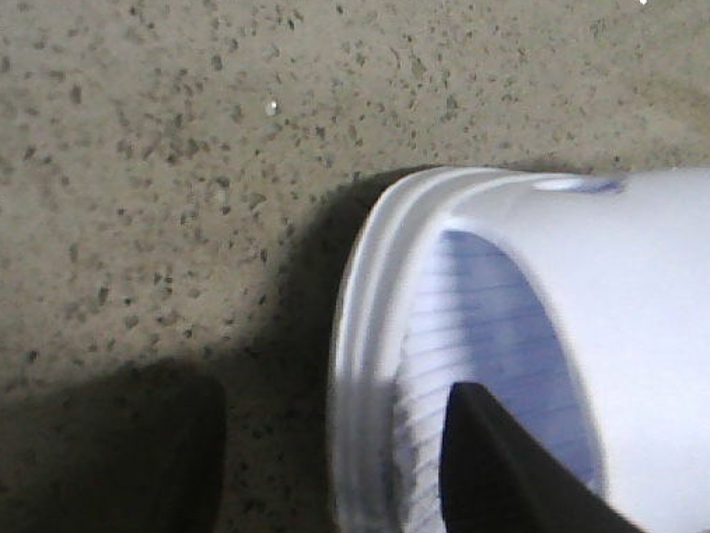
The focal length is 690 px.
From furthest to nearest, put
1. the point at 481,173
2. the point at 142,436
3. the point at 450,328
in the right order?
the point at 481,173, the point at 450,328, the point at 142,436

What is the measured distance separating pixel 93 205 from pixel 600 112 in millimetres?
196

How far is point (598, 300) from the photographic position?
0.475ft

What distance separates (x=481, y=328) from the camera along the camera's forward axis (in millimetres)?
145

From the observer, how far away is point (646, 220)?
0.17 meters

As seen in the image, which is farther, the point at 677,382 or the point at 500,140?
the point at 500,140

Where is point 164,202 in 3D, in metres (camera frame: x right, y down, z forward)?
(-0.036, -0.012, 0.129)

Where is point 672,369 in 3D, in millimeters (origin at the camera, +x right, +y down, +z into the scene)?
(66, 21, 147)

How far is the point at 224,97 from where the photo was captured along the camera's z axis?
14.1cm

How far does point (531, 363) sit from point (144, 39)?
10.0 centimetres

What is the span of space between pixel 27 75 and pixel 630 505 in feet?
0.44

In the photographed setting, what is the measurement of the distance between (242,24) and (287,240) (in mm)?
48

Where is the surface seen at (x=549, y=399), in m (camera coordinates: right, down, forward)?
(0.039, 0.026, 0.141)

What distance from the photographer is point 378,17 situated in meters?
0.18

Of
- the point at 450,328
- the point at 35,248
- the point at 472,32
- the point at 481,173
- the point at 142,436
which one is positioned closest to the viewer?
the point at 142,436

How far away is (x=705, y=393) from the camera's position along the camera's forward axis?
0.15 meters

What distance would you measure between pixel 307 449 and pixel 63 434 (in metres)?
0.05

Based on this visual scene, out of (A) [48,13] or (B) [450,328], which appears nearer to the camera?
(A) [48,13]

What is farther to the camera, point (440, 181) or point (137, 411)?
point (440, 181)

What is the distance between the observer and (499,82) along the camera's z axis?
0.21 m

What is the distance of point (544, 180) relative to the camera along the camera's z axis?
168 millimetres

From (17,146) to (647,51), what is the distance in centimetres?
26.2

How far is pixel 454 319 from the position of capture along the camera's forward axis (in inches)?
5.62
